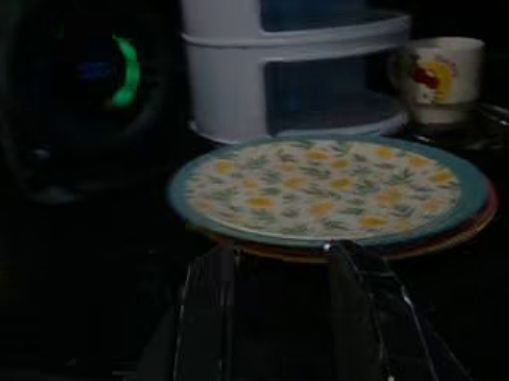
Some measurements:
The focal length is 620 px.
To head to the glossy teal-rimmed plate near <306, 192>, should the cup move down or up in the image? down
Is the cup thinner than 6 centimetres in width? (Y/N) N
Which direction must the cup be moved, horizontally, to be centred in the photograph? left
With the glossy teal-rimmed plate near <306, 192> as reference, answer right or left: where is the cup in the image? right
